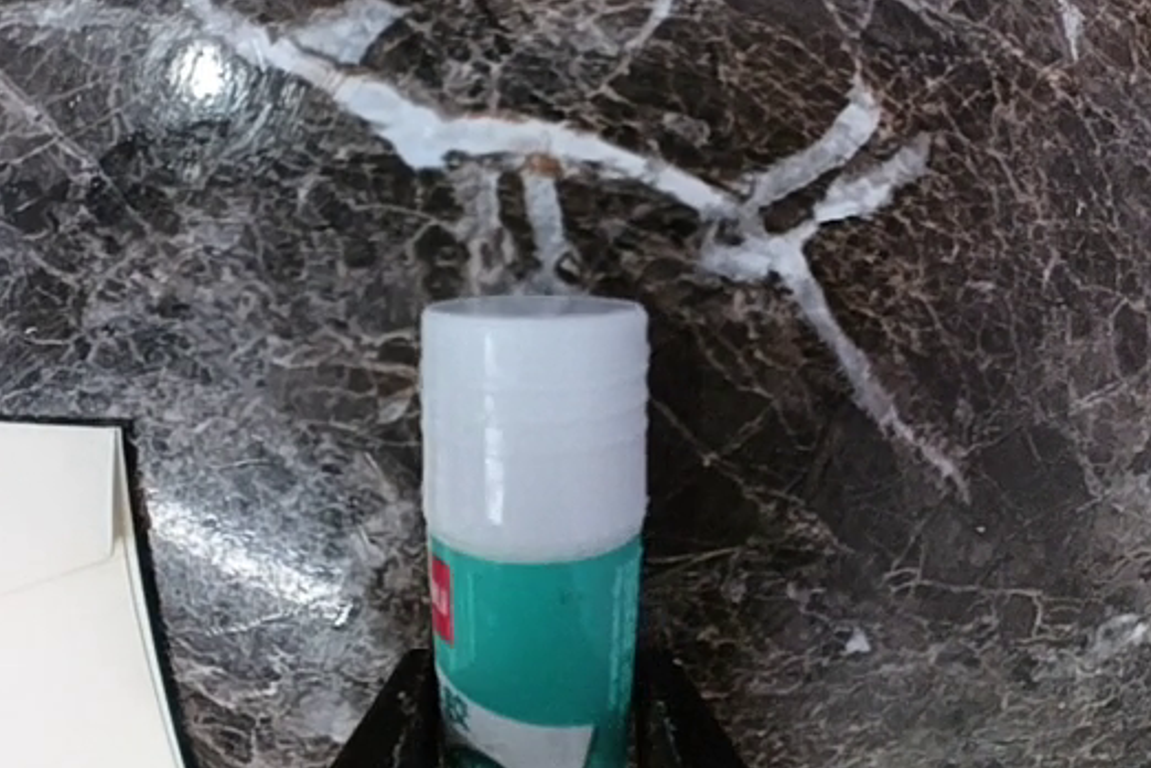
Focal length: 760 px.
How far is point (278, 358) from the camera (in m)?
0.092
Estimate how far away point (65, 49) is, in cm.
8.9
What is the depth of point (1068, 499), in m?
0.093
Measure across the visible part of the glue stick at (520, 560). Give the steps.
Actual size ~ 2.2 cm
Edges: (431, 560), (640, 560)
Apparent size = 640 - 431 = 209 px
